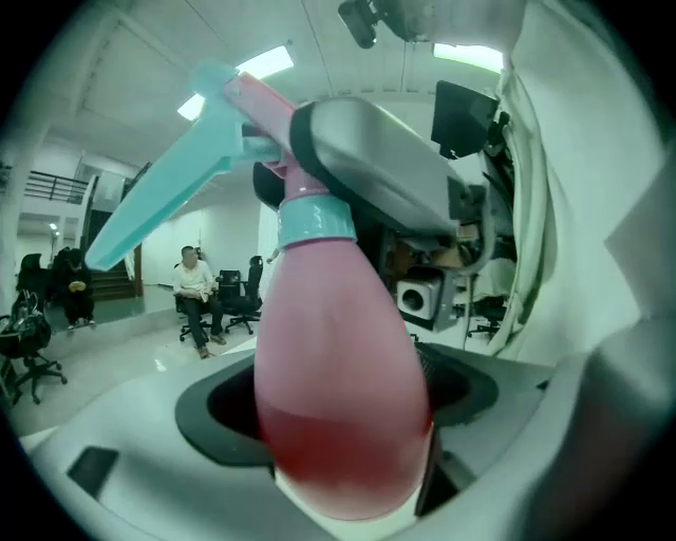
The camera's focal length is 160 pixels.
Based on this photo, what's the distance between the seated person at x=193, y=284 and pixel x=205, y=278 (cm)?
It's about 20.1 cm.
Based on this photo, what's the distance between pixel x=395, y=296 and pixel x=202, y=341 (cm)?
It's about 202.9 cm.
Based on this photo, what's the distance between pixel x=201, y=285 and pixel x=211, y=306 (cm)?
It's about 29.7 cm.
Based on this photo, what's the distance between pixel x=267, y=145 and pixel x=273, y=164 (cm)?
It's about 1.2 cm.
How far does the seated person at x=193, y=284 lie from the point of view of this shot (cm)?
Approximately 156.6 cm.
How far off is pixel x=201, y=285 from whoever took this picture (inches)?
Roughly 63.6 in from the viewpoint.
